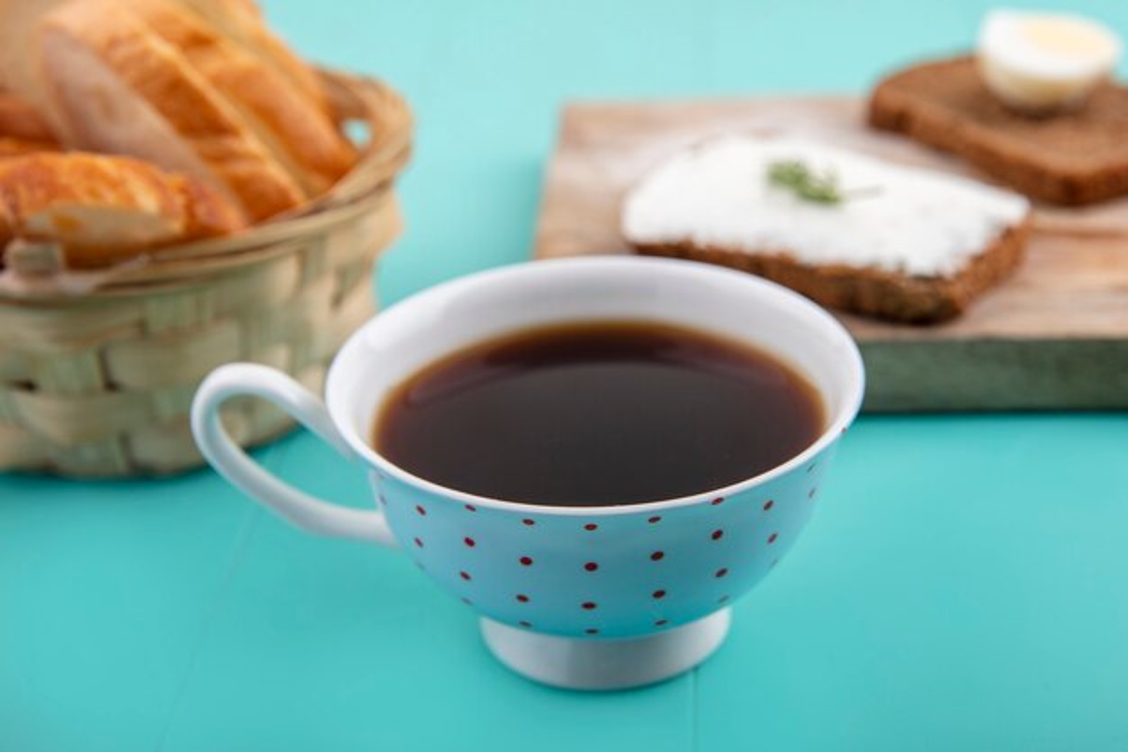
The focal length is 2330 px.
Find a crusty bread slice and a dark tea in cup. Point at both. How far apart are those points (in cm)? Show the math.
Crusty bread slice: pixel (831, 224), depth ≈ 59.1 cm
Dark tea in cup: pixel (597, 415), depth ≈ 48.0 cm
Difference across the image ≈ 7.7 cm
Depth difference = 59.1 - 48.0 = 11.1 cm
Straight-line distance = sqrt(difference across the image^2 + depth difference^2) = sqrt(7.7^2 + 11.1^2) = 13.5 cm
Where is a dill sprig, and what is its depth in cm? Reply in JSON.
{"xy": [809, 183], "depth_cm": 60.2}
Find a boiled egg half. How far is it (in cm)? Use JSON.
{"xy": [1044, 58], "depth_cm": 68.0}
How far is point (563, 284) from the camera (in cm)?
50.3
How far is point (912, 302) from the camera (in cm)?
56.5
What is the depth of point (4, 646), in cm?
51.0
